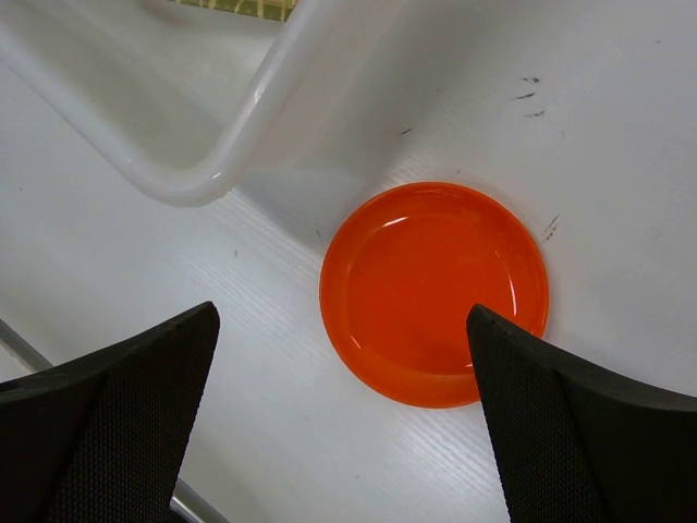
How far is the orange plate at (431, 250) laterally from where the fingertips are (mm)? 55 millimetres to the right
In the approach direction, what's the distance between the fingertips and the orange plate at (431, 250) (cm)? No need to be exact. 11 centimetres
